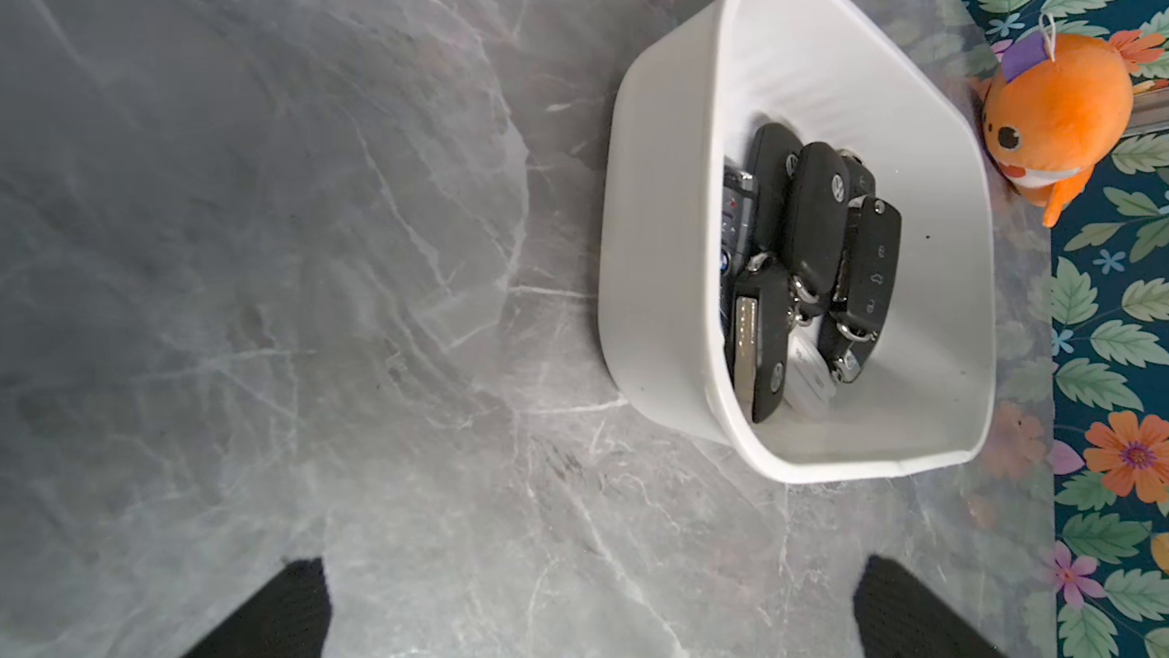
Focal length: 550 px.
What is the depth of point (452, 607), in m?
0.164
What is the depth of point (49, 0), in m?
0.117
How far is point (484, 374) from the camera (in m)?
0.175
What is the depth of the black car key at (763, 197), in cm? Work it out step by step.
Real size ≈ 5.9 cm
Endpoints: (753, 240), (782, 124)
Apparent size = √((782 - 753)² + (240 - 124)²) = 120 px
Distance from the camera = focal length × real size / apparent size = 550 × 5.9 / 120 = 27.0 cm
